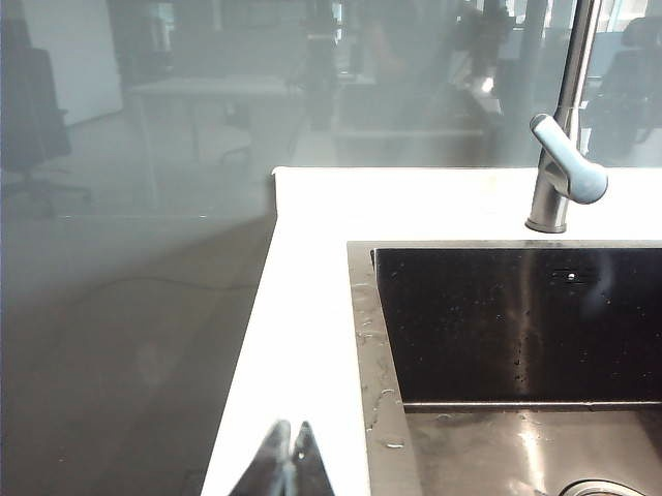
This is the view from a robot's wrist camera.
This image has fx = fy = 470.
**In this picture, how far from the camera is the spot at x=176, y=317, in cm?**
approx. 67.0 centimetres

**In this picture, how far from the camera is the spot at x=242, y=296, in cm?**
approx. 66.3 centimetres

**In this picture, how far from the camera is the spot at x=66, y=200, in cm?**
approx. 60.0 centimetres

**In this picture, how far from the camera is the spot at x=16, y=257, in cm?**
approx. 62.4 centimetres

